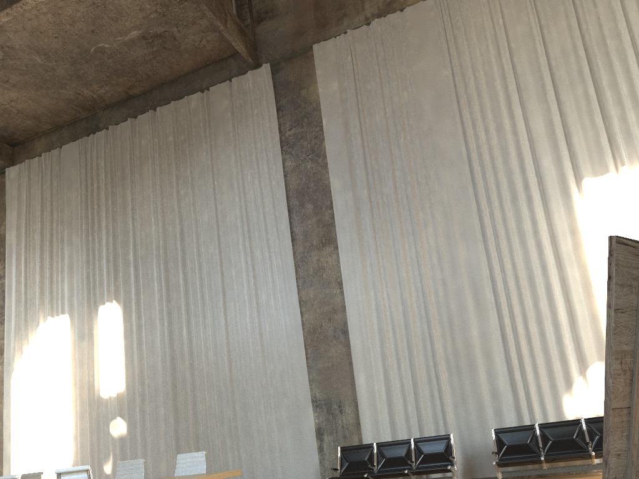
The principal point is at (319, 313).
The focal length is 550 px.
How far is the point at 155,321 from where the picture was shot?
1150 centimetres

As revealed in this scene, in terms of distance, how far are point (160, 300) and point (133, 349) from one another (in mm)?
1197

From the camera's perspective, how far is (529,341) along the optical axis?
859cm

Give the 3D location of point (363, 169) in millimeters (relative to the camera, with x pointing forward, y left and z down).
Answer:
(10124, -812, -2665)

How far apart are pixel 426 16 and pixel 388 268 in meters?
4.81

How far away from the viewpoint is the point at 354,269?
32.6 ft

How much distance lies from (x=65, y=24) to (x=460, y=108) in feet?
25.3

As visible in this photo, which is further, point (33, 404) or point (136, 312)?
point (33, 404)

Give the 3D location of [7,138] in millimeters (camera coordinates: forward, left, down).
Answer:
(13957, 7949, -4468)

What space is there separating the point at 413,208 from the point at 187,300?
16.1ft

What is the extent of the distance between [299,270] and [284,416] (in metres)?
2.78

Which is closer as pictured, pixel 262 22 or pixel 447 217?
pixel 447 217

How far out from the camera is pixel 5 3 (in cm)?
949

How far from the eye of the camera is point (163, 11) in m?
10.6

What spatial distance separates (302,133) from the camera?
36.1 ft

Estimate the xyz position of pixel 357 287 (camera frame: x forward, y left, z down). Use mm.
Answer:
(9856, -679, -475)

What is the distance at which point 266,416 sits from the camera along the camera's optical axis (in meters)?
10.1

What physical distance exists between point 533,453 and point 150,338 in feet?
25.3

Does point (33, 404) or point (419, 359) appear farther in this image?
point (33, 404)

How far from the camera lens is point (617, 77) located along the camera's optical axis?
8.70 metres

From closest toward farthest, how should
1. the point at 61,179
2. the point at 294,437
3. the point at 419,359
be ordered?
the point at 419,359 → the point at 294,437 → the point at 61,179

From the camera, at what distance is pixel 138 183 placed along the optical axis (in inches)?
482

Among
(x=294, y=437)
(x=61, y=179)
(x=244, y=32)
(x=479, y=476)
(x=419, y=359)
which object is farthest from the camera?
(x=61, y=179)
